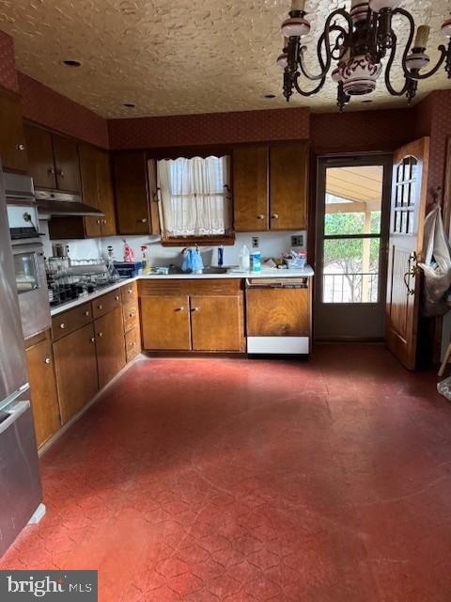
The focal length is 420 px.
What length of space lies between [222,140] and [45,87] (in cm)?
167

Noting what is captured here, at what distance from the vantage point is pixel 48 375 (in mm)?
2688

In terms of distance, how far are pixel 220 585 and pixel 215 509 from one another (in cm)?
45

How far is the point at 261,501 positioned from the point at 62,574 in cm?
98

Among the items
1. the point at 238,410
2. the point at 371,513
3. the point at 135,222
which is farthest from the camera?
the point at 135,222

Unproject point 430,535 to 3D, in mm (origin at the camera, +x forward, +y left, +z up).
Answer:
(1925, -950, -1084)

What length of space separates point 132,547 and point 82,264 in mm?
2879

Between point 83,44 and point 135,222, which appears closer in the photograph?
point 83,44

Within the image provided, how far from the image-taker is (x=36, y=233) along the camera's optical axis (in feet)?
7.68

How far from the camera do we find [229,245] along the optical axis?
4.57 meters

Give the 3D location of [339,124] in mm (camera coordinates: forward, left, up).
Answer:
(4285, -1176, 1814)

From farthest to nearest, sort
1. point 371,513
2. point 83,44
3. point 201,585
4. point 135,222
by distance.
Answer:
point 135,222 > point 83,44 > point 371,513 > point 201,585

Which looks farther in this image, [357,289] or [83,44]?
[357,289]

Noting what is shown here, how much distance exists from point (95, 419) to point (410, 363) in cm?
278

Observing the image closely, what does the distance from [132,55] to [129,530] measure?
2747 millimetres

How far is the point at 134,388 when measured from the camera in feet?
12.2

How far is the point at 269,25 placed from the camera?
7.55ft

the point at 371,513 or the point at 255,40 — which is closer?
the point at 371,513

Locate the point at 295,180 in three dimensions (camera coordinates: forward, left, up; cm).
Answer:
(414, -70, 120)

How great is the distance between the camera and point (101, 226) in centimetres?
409

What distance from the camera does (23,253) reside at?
7.31 feet

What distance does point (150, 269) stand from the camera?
4.54m

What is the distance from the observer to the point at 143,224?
175 inches
